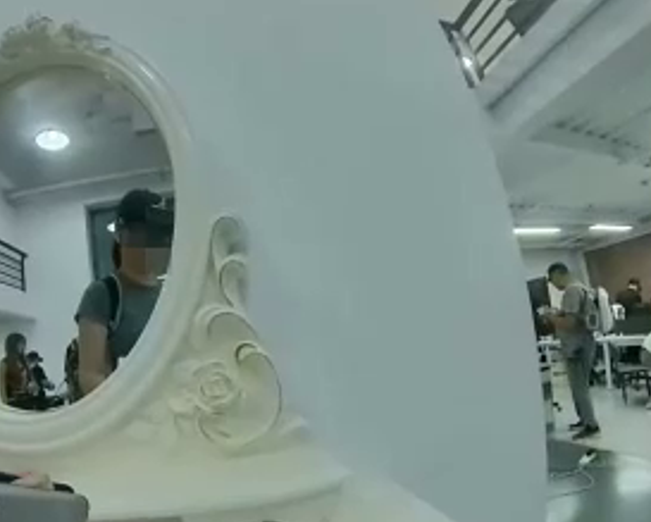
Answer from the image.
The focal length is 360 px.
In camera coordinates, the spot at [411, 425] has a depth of 49.7 centimetres.
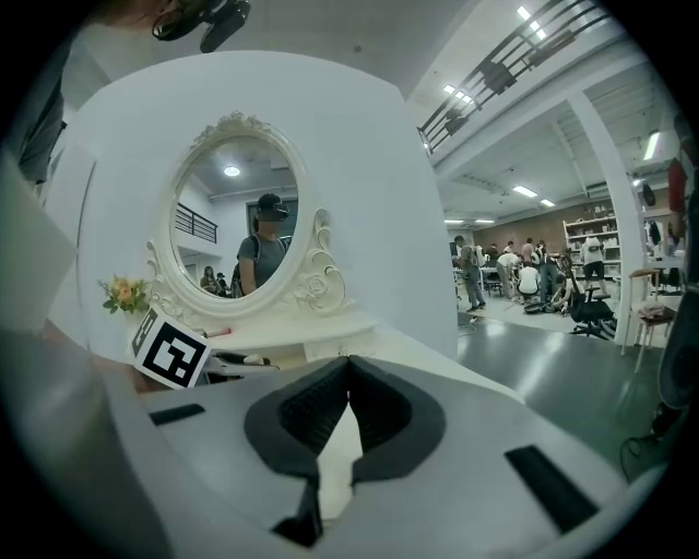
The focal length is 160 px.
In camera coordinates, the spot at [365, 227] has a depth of 52.0 centimetres.
